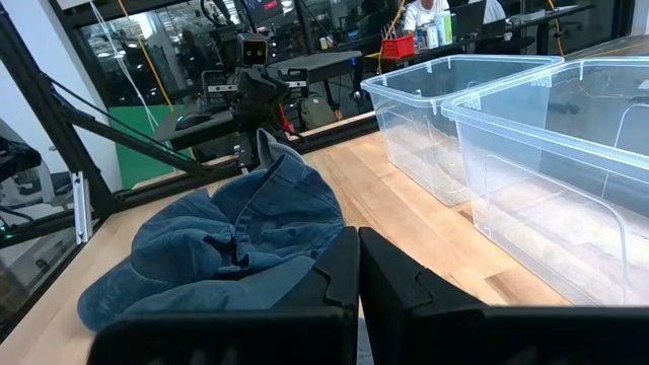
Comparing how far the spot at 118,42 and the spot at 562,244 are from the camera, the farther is the spot at 118,42.
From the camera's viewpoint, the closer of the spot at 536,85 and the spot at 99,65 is the spot at 536,85.
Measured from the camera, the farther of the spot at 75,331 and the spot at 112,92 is the spot at 112,92.
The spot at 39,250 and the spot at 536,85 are eighty-four centimetres apart.
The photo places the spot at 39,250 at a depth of sixty-one centimetres.
